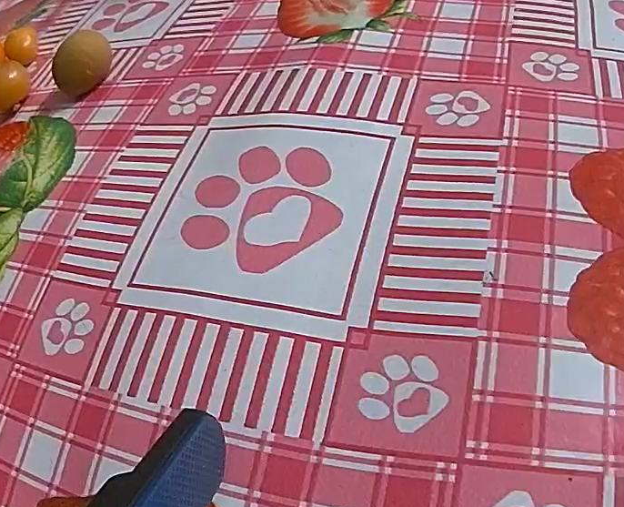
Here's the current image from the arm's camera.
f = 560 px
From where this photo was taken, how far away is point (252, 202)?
about 15.9 cm
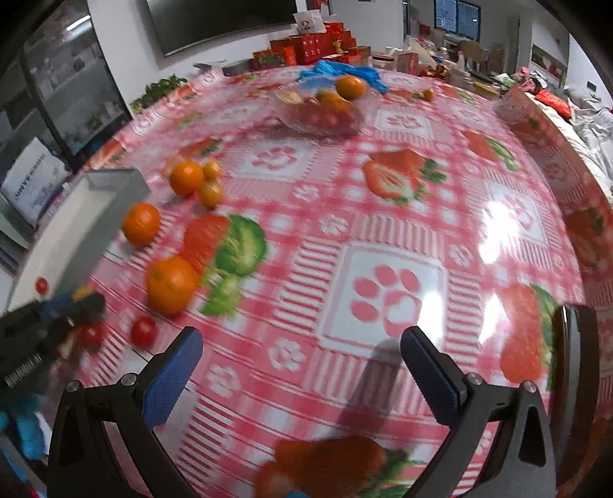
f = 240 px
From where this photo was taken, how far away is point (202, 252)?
about 16.7 cm
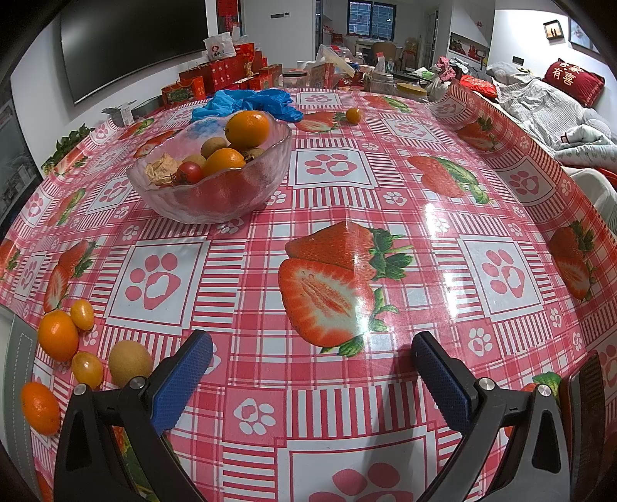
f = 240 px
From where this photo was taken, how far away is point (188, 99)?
about 131.5 cm
